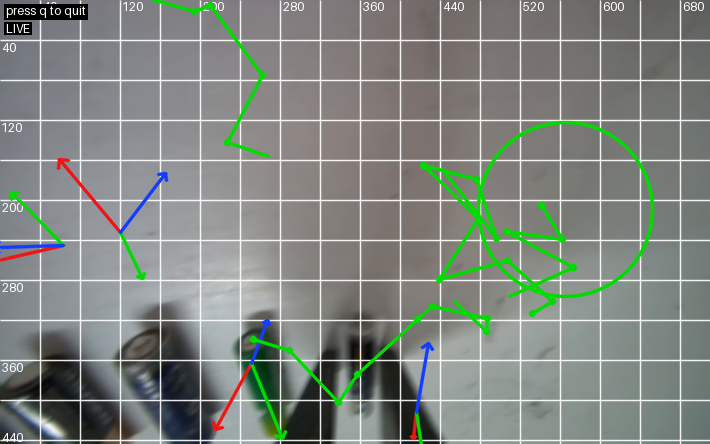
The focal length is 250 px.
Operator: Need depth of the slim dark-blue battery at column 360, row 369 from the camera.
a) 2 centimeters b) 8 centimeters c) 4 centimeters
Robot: b
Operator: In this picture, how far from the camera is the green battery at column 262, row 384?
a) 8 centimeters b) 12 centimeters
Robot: a
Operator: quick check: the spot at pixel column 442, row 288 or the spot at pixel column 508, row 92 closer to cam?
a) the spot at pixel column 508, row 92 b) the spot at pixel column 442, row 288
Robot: a
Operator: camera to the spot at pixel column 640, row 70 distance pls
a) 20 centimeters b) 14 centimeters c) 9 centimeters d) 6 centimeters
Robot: d
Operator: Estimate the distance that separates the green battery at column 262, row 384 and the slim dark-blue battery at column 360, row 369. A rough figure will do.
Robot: 3 centimeters.
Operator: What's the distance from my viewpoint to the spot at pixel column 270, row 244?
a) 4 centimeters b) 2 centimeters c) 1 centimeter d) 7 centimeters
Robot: d
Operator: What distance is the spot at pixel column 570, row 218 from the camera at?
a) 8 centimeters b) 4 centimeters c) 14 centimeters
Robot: a
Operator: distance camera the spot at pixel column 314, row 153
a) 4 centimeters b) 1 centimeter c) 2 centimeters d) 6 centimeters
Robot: d
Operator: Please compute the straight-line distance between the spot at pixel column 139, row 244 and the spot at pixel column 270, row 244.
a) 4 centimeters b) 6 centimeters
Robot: a
